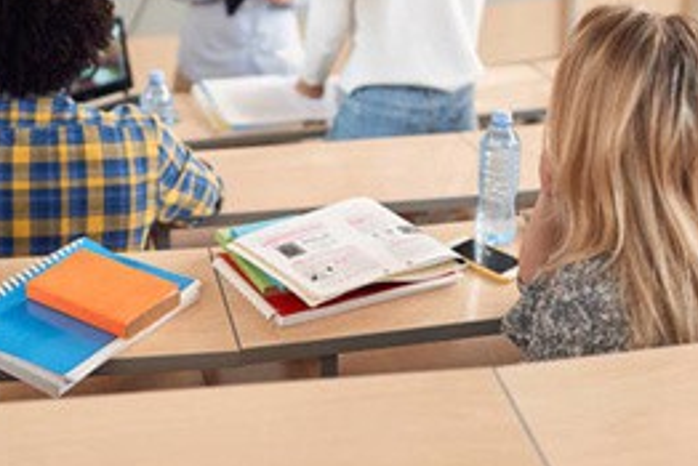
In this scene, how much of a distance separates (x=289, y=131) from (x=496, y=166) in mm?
1044

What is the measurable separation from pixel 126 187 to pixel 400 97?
1.17 metres

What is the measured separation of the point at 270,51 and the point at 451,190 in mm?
1424

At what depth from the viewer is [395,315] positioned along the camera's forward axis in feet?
7.84

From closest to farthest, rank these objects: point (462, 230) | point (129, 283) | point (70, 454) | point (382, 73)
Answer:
point (70, 454)
point (129, 283)
point (462, 230)
point (382, 73)

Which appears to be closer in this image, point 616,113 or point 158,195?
point 616,113

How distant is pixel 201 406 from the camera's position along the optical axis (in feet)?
5.95

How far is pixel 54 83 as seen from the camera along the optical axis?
2.52 metres

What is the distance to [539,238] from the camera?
2271 mm

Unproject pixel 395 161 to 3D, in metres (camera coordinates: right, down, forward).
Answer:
(0.11, -0.18, 3.26)

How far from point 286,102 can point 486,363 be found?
4.39 ft

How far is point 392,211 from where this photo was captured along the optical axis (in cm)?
288

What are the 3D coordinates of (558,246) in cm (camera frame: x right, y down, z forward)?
(34, 2, 221)

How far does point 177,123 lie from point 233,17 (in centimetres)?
65

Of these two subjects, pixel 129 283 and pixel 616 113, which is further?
pixel 129 283

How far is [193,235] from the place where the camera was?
3.01 meters

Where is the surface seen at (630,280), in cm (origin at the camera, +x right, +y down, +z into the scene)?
(42, 7, 202)

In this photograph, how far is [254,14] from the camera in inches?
167

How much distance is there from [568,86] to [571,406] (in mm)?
521

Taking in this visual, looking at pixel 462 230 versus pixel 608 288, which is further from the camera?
pixel 462 230

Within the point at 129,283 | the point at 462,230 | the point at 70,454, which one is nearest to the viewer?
the point at 70,454

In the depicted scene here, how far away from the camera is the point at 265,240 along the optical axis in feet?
8.18

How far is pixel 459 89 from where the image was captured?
3.57 metres
